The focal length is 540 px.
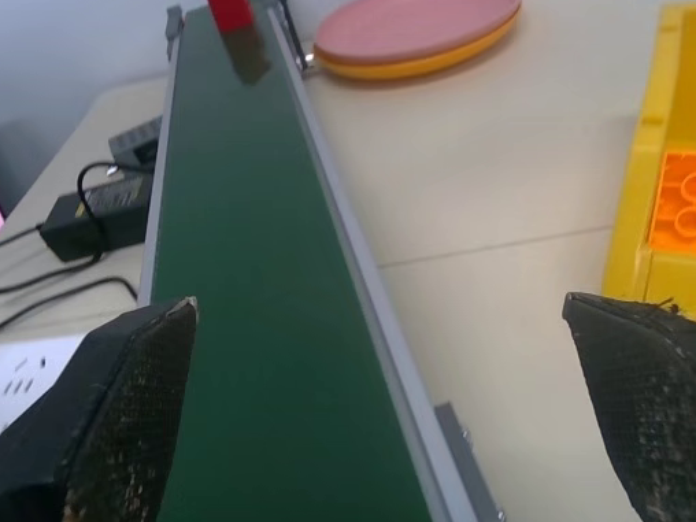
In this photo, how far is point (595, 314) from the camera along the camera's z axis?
0.09m

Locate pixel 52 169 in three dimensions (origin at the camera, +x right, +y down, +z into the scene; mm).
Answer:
(-315, -98, 568)

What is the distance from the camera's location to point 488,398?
0.23 metres

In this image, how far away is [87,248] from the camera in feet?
1.34

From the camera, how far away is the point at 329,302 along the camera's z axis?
0.20 metres

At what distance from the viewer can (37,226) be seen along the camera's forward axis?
419 millimetres

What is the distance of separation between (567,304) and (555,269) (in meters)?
0.19

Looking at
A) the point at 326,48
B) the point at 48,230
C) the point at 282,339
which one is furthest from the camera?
the point at 326,48

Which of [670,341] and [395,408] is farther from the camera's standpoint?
[395,408]

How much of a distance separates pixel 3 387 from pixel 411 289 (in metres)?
0.23

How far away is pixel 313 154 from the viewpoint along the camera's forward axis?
287 millimetres

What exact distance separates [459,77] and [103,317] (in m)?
0.34

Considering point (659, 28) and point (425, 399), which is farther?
point (659, 28)

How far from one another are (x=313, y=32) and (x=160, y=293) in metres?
0.52

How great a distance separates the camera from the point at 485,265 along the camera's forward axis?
296 millimetres

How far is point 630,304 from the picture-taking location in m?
0.09

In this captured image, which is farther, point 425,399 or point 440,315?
point 440,315

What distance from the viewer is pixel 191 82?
0.43 meters

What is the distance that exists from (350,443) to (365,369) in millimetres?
26

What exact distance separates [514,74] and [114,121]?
0.44 m

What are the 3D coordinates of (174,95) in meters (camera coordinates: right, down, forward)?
(-0.136, -0.131, 0.423)

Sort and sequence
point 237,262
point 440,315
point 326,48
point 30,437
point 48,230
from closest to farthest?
point 30,437, point 237,262, point 440,315, point 48,230, point 326,48

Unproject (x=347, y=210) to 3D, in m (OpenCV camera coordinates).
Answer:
(0.000, -0.022, 0.240)
